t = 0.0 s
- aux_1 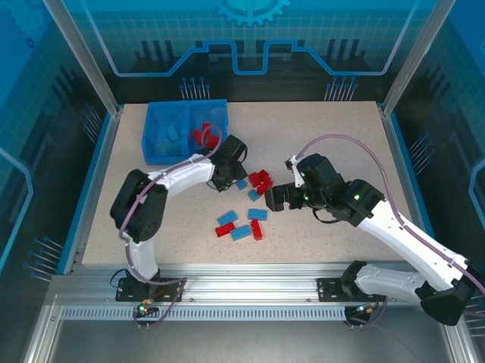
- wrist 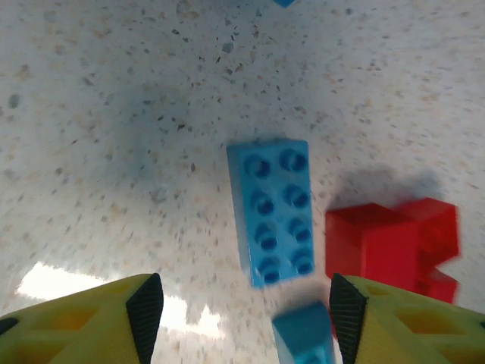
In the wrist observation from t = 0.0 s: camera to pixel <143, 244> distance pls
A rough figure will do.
133 mm
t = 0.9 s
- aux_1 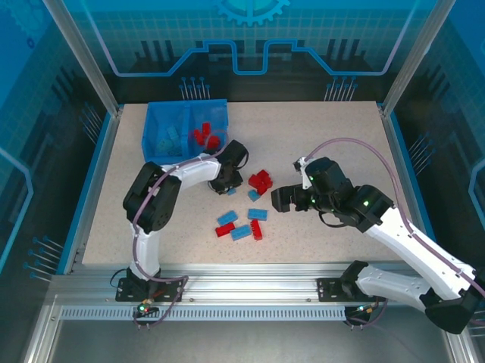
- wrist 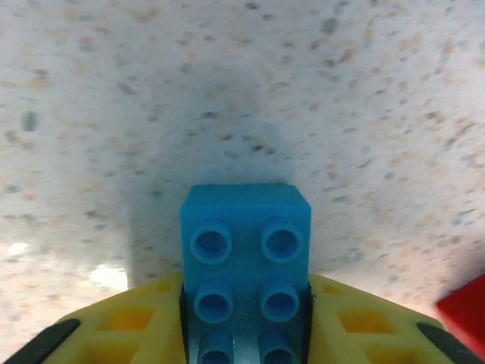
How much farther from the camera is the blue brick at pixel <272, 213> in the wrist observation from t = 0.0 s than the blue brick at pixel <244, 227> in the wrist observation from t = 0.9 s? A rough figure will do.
56 mm
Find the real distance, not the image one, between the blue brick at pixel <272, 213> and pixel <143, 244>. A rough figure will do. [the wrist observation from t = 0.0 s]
60 mm
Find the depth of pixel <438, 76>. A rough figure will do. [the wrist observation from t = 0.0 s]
162 mm
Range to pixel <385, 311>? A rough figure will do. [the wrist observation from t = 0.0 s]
66 mm
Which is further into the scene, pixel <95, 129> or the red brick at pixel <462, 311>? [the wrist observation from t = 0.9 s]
the red brick at pixel <462, 311>
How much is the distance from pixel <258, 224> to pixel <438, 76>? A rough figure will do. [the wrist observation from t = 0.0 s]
132 mm
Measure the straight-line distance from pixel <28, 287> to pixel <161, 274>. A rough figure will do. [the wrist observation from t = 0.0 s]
54 mm
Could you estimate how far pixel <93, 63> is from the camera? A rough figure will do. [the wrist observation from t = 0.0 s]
114 mm
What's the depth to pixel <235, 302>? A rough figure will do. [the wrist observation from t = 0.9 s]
75 mm
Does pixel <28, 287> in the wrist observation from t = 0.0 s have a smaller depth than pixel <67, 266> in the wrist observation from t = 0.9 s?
nope
